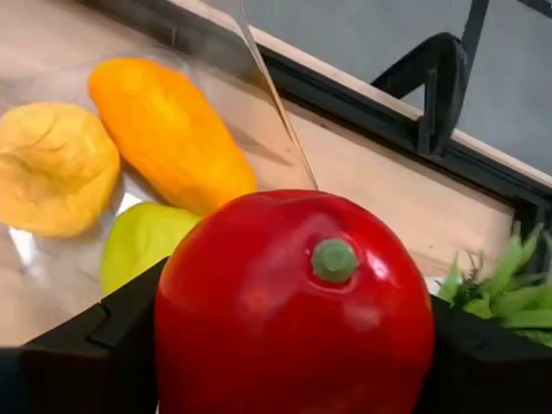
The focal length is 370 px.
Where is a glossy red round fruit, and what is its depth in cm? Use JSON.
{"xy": [297, 304], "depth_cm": 6.0}
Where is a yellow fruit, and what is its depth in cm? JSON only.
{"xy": [48, 167], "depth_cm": 18.7}
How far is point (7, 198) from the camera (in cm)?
18.9
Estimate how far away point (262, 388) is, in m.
0.062
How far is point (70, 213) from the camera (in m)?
0.197
